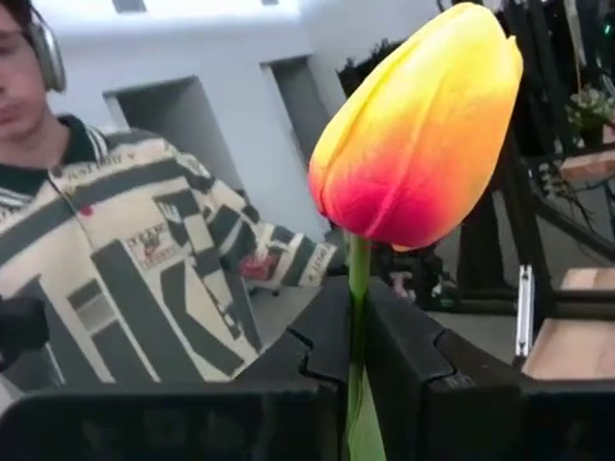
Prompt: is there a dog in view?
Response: no

Prompt: Distance of the person seen at (110, 258) from the lens? In inches, please.
Response: about 25.3 inches

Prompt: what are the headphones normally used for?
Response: listening to audio

Prompt: What is the Euclidean distance between the person seen at (110, 258) and pixel (504, 74)? In inches, please.
Response: about 26.0 inches

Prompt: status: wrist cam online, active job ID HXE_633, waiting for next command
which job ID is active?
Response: HXE_633

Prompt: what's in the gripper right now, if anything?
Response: a tulip, by its stem

